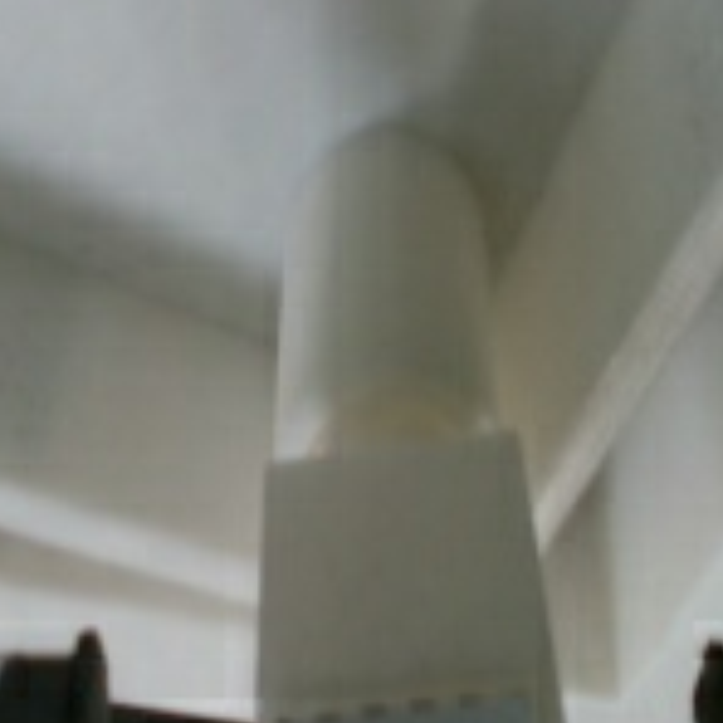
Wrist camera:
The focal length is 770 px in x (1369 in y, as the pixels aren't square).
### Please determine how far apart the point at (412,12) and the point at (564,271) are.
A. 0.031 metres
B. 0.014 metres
A.

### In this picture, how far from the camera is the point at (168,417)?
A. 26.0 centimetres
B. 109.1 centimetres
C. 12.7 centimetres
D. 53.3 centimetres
C.

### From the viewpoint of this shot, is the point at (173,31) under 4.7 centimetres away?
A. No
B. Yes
A.

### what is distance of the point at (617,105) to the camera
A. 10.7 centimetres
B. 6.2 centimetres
A.

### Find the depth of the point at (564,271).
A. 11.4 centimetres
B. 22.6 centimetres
A.

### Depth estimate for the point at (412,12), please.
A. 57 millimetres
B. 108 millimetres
B.

